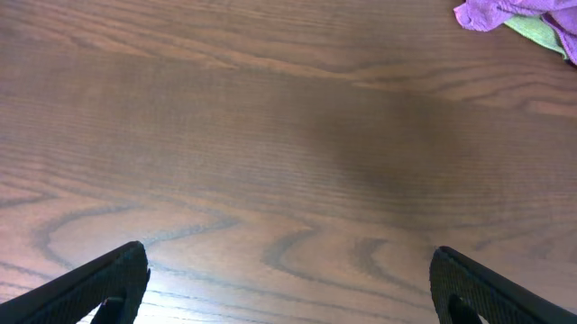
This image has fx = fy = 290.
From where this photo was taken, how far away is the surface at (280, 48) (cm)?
36.3 cm
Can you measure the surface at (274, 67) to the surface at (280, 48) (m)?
0.029 m
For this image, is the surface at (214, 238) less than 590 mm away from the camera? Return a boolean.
true
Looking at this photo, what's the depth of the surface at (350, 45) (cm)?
37.0 cm
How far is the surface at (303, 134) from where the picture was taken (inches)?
13.3 in
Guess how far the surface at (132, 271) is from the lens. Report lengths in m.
0.087 m
